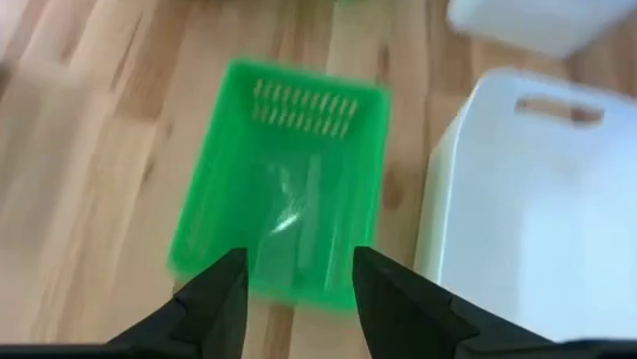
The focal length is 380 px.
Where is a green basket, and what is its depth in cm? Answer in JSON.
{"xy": [282, 198], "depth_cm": 29.8}
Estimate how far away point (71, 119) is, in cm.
31.4
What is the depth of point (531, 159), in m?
0.310
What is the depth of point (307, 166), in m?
0.307
